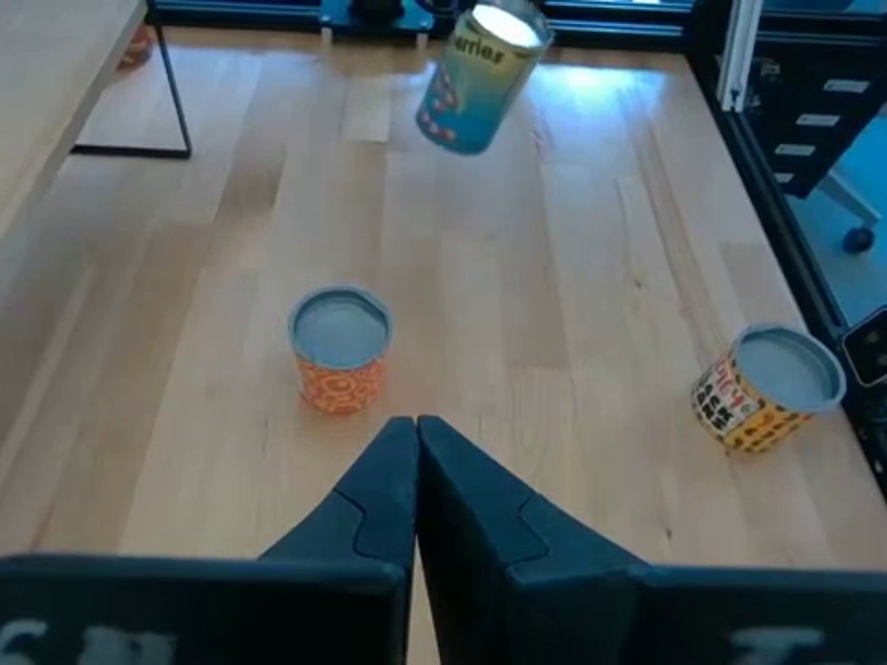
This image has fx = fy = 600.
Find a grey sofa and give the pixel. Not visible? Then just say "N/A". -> N/A
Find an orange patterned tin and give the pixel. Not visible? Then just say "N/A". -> (x=340, y=348)
